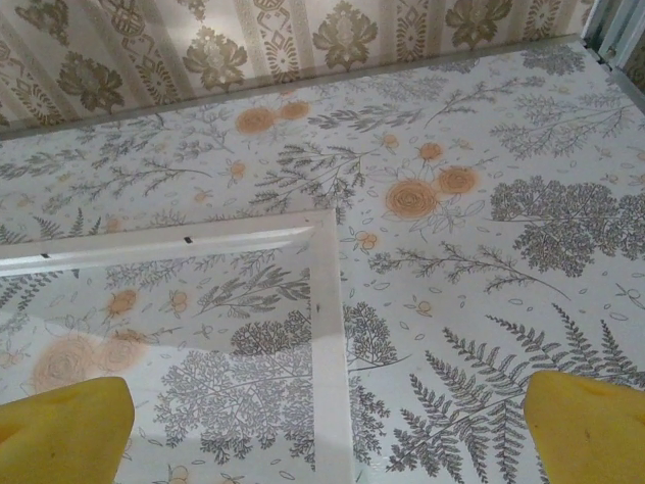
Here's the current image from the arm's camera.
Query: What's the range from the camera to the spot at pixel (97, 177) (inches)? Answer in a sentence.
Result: The spot at pixel (97, 177) has a depth from the camera of 15.0 inches.
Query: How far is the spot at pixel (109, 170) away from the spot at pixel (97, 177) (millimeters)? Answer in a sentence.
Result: The spot at pixel (97, 177) lies at a distance from the spot at pixel (109, 170) of about 13 millimeters.
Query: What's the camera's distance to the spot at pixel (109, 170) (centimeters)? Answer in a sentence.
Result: The distance between the lens and the spot at pixel (109, 170) is 38.3 centimeters.
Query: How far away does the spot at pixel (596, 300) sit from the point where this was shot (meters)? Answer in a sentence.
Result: The spot at pixel (596, 300) lies at roughly 0.253 meters from the camera.
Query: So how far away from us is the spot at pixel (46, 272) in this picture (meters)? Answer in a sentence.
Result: Seen from the camera, the spot at pixel (46, 272) lies at a depth of 0.322 meters.
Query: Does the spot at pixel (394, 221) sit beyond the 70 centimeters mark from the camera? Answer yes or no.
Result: no
